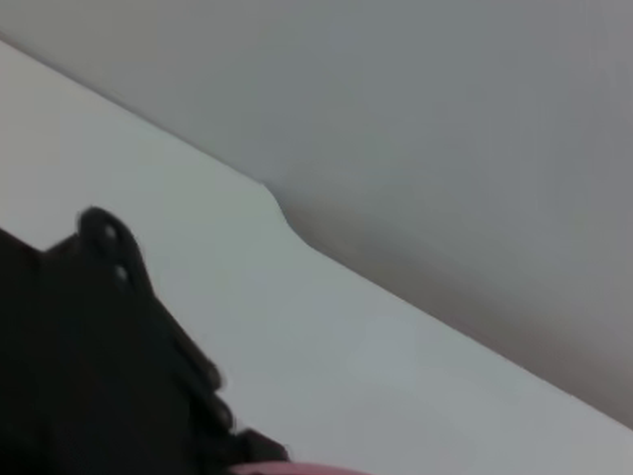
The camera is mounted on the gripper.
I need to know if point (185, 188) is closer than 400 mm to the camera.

Nope

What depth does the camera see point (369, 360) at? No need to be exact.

It's roughly 466 mm from the lens.

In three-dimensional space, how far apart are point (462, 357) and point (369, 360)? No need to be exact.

They're about 46 mm apart.

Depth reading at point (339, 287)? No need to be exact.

Depth: 501 mm.

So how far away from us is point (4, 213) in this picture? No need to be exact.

Looks like 514 mm.

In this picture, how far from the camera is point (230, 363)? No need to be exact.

Close to 454 mm.

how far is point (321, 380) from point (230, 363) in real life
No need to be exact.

42 mm or so.

